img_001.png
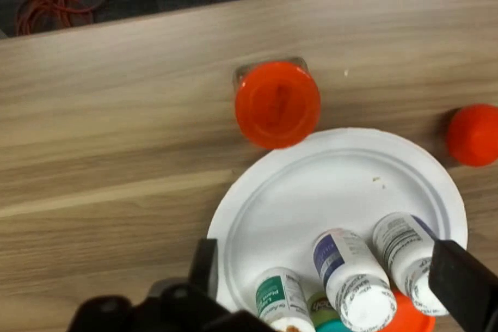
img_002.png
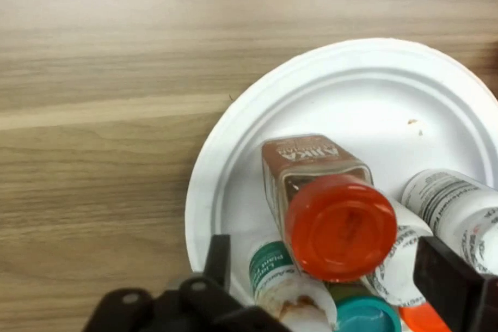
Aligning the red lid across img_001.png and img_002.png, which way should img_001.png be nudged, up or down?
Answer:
down
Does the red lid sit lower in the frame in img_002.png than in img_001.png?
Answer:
yes
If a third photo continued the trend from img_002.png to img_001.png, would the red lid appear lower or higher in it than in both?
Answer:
higher
